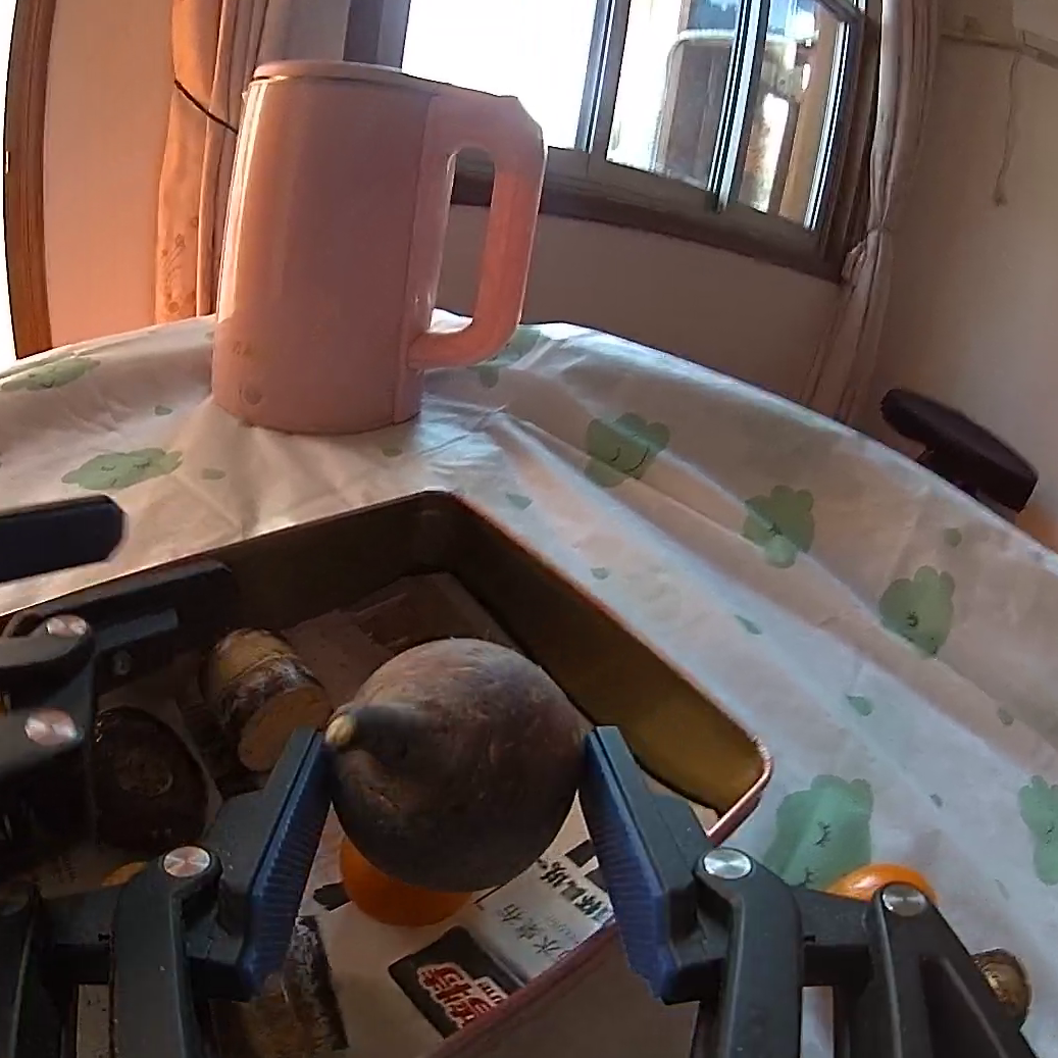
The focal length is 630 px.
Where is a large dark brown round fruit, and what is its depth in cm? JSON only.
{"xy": [457, 744], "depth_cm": 9.5}
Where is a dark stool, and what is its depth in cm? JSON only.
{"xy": [962, 449], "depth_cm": 132.6}
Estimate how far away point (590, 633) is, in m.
0.185
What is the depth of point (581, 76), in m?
1.031
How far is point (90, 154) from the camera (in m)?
0.654
